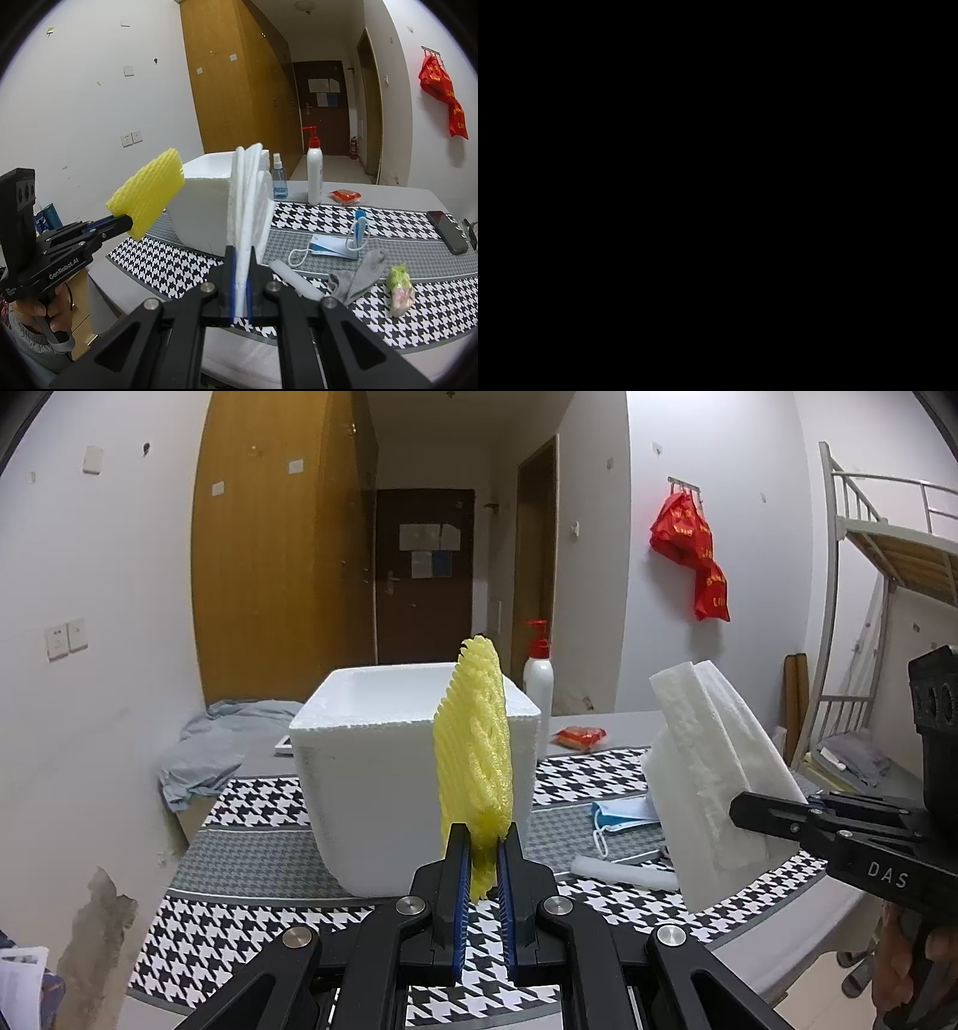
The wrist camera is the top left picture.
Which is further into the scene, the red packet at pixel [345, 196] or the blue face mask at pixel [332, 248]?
the red packet
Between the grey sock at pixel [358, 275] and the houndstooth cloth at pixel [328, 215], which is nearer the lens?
the grey sock
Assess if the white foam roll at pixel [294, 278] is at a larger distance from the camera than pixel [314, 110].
no
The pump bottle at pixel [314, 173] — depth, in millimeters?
416 mm
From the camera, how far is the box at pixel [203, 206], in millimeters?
295 mm
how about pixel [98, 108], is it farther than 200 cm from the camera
no
